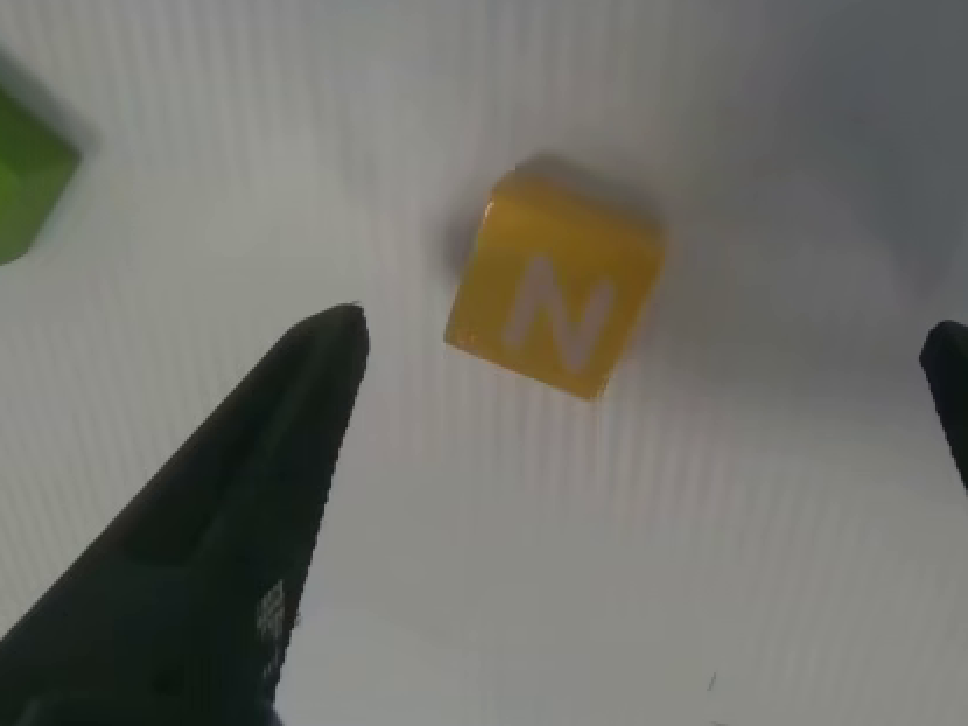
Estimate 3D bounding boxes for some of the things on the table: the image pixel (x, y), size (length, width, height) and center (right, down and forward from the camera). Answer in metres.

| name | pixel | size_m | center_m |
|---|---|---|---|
| orange letter block | [556, 285] | [0.030, 0.029, 0.016] | [0.013, -0.014, 0.131] |

